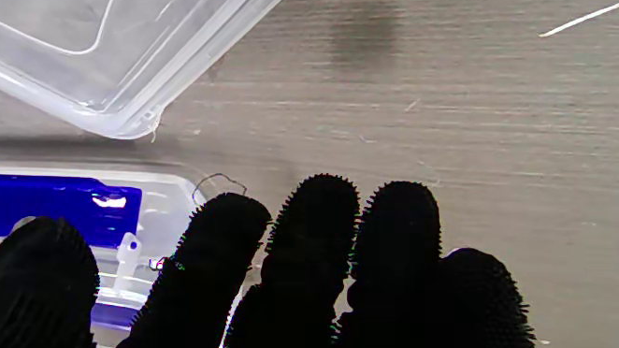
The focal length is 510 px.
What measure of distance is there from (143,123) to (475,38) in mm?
128

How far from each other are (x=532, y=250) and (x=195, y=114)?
0.17 meters

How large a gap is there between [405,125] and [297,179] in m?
0.06

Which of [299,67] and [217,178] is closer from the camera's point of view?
[299,67]

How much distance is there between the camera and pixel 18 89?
0.19 meters

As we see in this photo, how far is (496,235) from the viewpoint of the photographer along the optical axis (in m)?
0.25

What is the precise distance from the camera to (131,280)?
7.84 inches

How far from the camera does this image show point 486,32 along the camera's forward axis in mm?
155

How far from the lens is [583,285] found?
28.1 centimetres

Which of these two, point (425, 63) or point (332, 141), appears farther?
point (332, 141)

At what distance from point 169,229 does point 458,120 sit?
0.406ft

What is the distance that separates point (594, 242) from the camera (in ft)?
0.80

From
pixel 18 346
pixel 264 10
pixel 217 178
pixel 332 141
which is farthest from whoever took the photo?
pixel 217 178

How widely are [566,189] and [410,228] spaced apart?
0.418 feet

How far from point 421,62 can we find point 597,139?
67 millimetres

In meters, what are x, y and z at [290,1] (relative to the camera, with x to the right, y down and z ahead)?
(-0.006, -0.050, 0.152)

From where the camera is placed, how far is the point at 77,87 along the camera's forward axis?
19.2 centimetres

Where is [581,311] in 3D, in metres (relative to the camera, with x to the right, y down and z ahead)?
(0.140, 0.073, 0.307)

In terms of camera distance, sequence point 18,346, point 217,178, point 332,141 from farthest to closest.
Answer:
point 217,178, point 332,141, point 18,346

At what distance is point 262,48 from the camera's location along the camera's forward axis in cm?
16.8

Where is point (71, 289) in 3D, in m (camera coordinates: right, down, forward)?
(-0.042, 0.021, 0.085)

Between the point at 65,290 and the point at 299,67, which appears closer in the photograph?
the point at 65,290

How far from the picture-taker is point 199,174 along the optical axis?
24.1 cm
